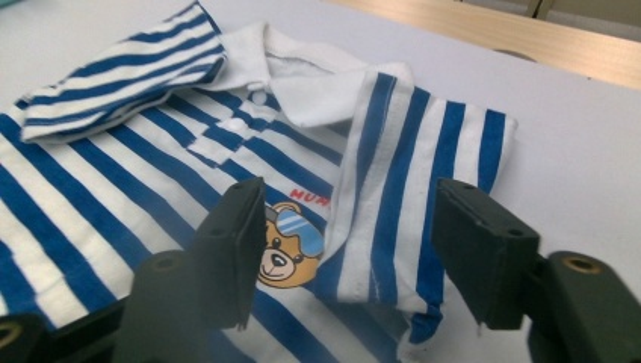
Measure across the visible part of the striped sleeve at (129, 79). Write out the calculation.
Actual span: about 12.6 cm
Edge pixels: (21, 136), (220, 33)
Span in the image = sqrt((220 - 21)^2 + (136 - 33)^2) = 224 px
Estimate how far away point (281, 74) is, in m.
0.200
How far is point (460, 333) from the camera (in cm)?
11.1
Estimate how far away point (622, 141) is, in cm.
15.9
